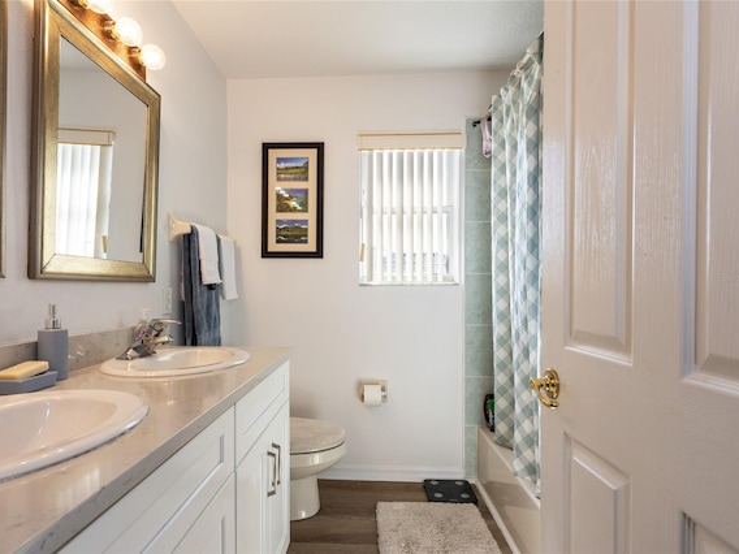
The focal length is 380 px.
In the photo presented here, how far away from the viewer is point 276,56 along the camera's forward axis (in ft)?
6.64

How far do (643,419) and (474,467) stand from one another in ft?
6.08

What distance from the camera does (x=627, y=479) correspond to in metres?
0.61

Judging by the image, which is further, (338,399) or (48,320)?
(338,399)

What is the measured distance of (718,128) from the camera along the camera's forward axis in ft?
1.56

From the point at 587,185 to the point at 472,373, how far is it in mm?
1663

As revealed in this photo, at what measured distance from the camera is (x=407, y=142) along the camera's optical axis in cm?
223

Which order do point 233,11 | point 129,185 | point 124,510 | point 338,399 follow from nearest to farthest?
1. point 124,510
2. point 129,185
3. point 233,11
4. point 338,399

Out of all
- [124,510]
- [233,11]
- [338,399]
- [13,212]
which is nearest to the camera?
[124,510]

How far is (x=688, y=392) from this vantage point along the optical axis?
0.51 metres

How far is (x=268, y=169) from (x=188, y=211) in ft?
2.09

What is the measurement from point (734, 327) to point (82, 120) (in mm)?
1528

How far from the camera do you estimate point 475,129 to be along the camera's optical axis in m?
2.23

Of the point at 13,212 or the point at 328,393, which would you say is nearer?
the point at 13,212

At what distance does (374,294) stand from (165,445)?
171cm

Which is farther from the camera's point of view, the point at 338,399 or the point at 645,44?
the point at 338,399

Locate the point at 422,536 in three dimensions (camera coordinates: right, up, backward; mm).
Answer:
(233, -1165, -1699)

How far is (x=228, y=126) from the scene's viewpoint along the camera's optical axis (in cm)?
225

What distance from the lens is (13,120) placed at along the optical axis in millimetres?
878

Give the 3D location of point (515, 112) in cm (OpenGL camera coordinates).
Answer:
(68, 77, -180)

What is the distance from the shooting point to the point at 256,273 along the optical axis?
7.36 ft

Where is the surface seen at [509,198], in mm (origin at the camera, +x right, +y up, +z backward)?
(701, 397, -1930)

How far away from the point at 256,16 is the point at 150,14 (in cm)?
47
